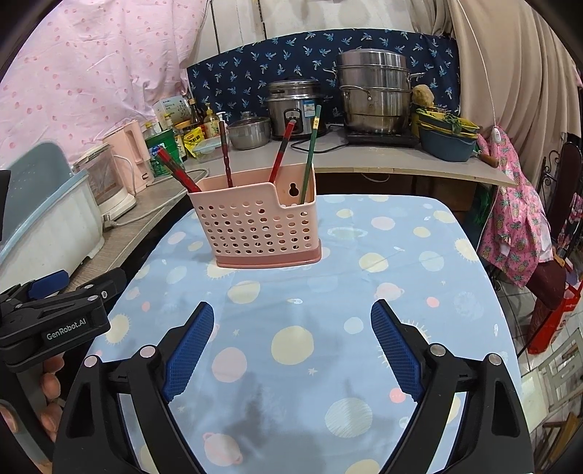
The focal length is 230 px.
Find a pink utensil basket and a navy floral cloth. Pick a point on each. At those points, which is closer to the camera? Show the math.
Pink utensil basket: pixel (255, 224), depth ≈ 32.3 cm
Navy floral cloth: pixel (231, 81), depth ≈ 95.0 cm
Compare the depths: 32.3 < 95.0
Closer: pink utensil basket
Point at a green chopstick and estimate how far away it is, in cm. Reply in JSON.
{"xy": [319, 107], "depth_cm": 28.9}
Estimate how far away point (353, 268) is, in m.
0.341
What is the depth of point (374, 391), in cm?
19.5
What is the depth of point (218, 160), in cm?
80.1
